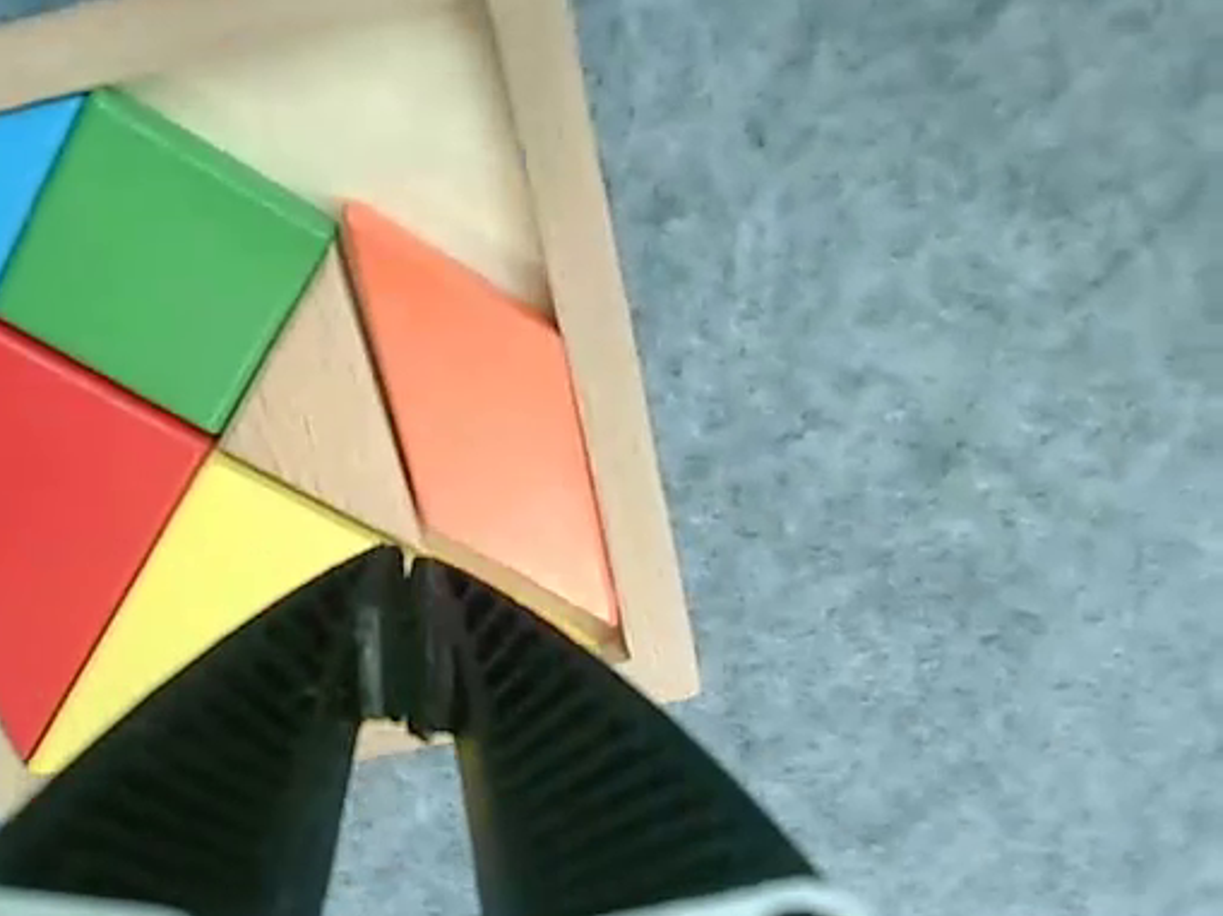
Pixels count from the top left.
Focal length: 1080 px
1. Compared to 9 centimetres, is the green square near (x=157, y=260) wider? Yes or no?
No
2. Give me the depth of the green square near (x=157, y=260). A rough figure will do.
Approx. 14 centimetres
3. In the actual world, the tray near (x=592, y=289) is how far from the green square near (x=157, y=260)? A rough figure will do.
Approx. 6 centimetres
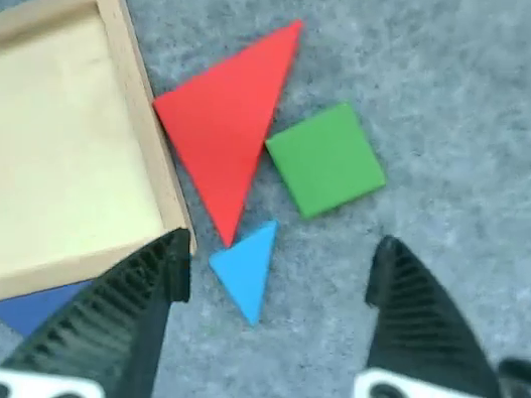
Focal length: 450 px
4. Give me the depth of the red triangle near (x=229, y=126). A rough figure will do.
Approx. 18 centimetres
5. In the actual world, the green square near (x=325, y=160) is how far from the light blue triangle near (x=248, y=267)? A rough figure will do.
Approx. 5 centimetres
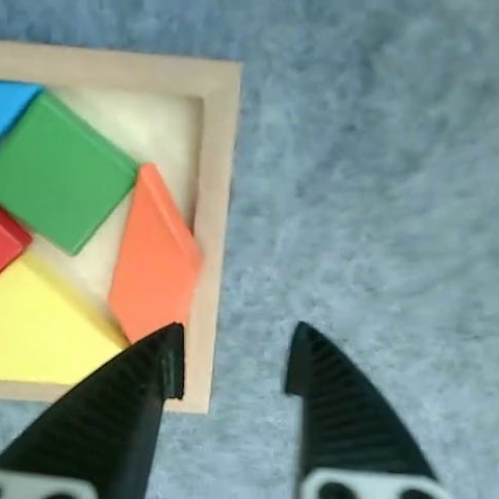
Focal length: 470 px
6. Give me the depth of the green square near (x=57, y=172). A rough figure will do.
Approx. 13 centimetres
